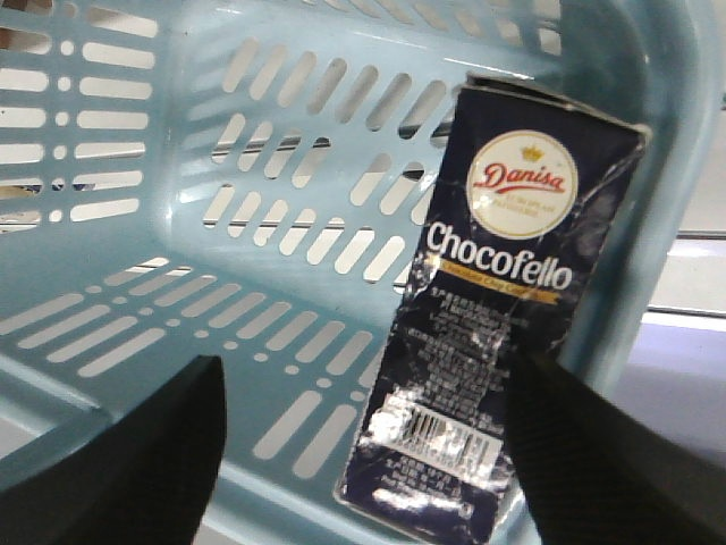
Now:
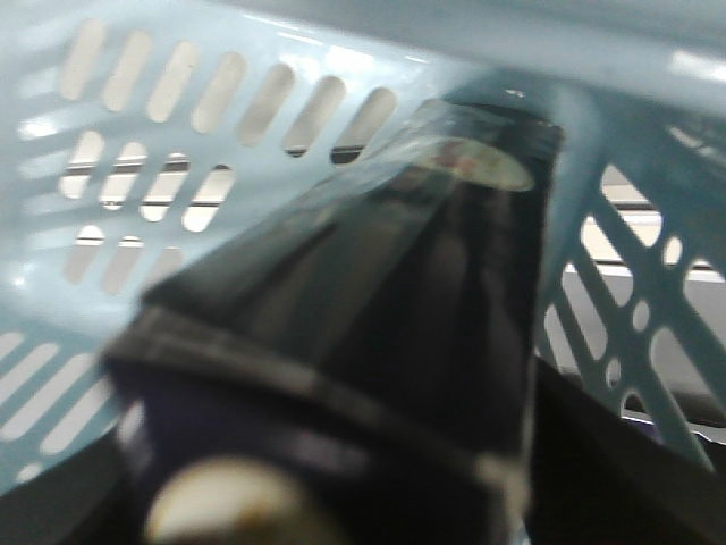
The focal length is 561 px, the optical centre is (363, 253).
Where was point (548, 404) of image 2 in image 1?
on the gripper
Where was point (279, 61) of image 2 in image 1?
[377, 57]
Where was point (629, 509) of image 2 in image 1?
on the gripper
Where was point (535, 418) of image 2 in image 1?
on the gripper
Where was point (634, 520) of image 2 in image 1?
on the gripper
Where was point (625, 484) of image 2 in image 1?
on the gripper
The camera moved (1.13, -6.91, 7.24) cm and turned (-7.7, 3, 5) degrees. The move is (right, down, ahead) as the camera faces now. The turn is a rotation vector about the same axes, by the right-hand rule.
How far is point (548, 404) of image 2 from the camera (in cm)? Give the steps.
In image 1: it moves with the camera, so can't triangulate
Estimated depth ≈ 9.4 cm
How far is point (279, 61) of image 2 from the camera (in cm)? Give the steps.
In image 1: (377, 57)
Lens distortion: small
Without the rotation = (377, 57) rotated by (7.7, -3, -5) degrees = (326, -32)
Shift in y = -32 − 61 = -93 px
Pixels from centre = -32 − 253 = -285 px
Depth = (focal length × move down − pixels from centre × move ahead) ÷ shift = (561 × (-6.91) − (-285) × 7.24) ÷ (-93) = (-3876.51 − (-2063.4)) ÷ (-93) = -1813.11 ÷ (-93) = 19.5 cm
